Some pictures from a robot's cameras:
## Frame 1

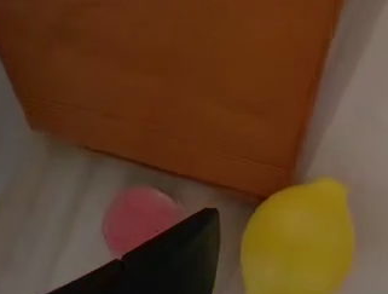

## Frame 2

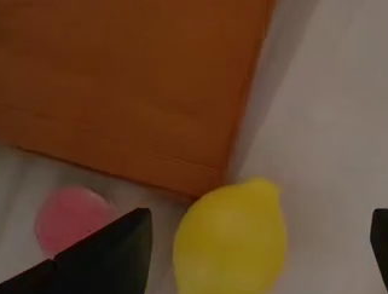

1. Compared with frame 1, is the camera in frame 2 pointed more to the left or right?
right
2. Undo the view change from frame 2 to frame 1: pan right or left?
right
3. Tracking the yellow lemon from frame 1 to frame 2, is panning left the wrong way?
no
